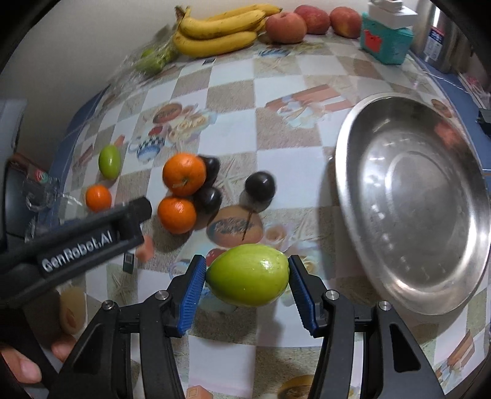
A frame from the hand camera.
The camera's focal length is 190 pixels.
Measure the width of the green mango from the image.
4.6 centimetres
